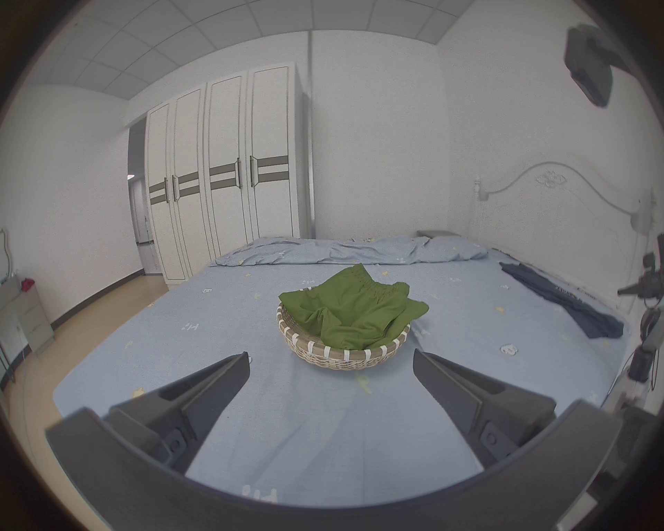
Assess if point x=357, y=262 is at a larger distance from the camera than point x=294, y=306. yes
Assess if point x=272, y=325 is at a larger distance from the camera than point x=251, y=166. no
Assess if point x=442, y=276 is at a larger distance from the camera than point x=201, y=335. yes
camera to point x=363, y=360 distance pls around 0.248 m
